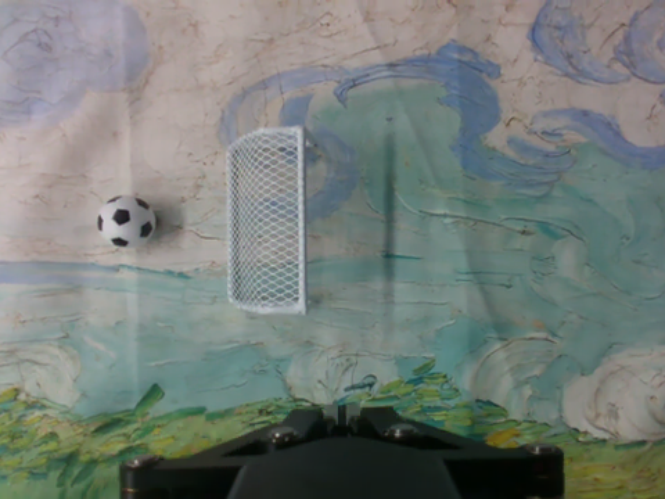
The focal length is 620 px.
What's nearer the camera in this picture, the point at column 130, row 107 or the point at column 304, row 182?
point at column 304, row 182
Please tell me the depth of the point at column 349, row 362 as seen from the camera. Report lengths in millimeters. Roughly is fine. Number only.
424
From the camera, how far is the point at column 335, row 237? Report lengths in millimeters. Roughly is fine. Number only.
424
Work out how far the point at column 129, row 63 is from the point at column 601, row 61. Report lengths in millimeters. Roughly is fine. Number only.
318
Where along the depth axis is the point at column 270, row 344, counting from the camera? Report lengths in millimeters. Roughly is fine. Number only.
428
How far away does the point at column 601, row 61 sit from the point where this was shot? Report lengths in millimeters. Roughly is fine. Number only.
411
Please compute the straight-line distance between the point at column 270, row 344 and the point at column 335, row 237. Report lengths in millimeters. Roughly is fine. Number only.
85
